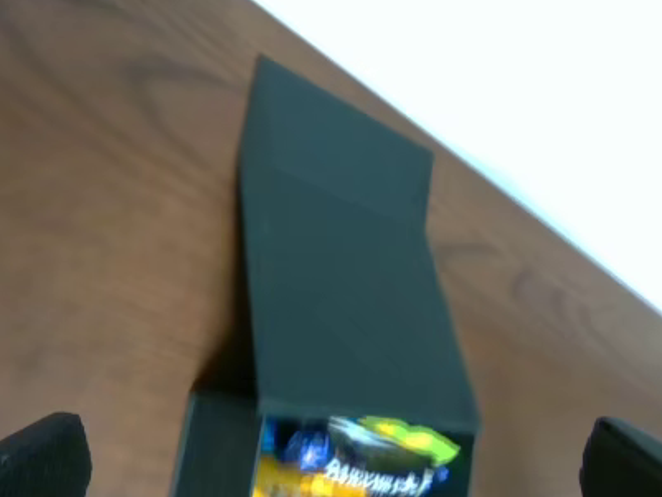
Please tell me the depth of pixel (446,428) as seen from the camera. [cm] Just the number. 36.7
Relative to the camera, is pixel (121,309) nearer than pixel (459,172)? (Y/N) Y
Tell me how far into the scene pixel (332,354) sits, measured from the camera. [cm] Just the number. 33.1
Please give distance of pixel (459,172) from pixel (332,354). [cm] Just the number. 28.3
